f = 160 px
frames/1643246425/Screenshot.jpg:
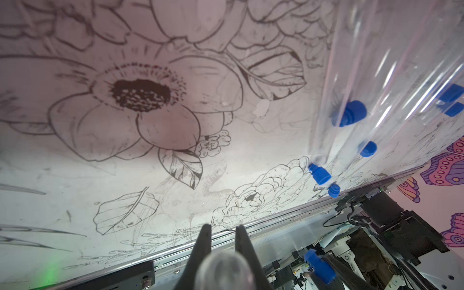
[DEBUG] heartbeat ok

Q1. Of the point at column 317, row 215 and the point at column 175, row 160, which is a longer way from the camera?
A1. the point at column 317, row 215

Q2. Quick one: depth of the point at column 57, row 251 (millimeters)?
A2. roughly 120 millimetres

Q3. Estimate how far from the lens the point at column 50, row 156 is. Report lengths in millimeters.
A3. roughly 73 millimetres

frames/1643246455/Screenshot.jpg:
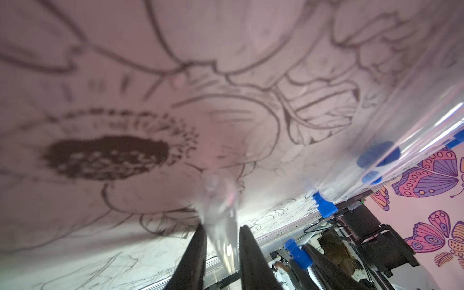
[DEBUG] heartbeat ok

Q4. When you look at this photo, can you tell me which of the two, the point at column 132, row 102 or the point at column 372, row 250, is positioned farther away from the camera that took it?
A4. the point at column 372, row 250

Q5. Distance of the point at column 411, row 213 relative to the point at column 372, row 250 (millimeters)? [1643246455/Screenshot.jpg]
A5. roughly 345 millimetres

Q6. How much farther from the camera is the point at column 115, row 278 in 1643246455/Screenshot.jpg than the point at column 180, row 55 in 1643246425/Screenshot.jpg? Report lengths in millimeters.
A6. 36 millimetres

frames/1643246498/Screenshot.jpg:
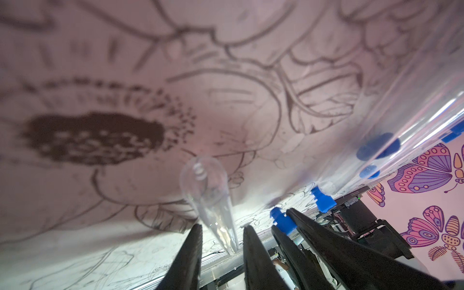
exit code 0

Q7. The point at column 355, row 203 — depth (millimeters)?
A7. roughly 417 millimetres

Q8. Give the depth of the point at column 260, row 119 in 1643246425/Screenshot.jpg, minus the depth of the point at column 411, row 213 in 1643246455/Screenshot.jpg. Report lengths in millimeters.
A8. -434 millimetres

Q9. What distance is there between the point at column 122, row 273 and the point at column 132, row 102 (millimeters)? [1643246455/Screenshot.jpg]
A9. roughly 118 millimetres

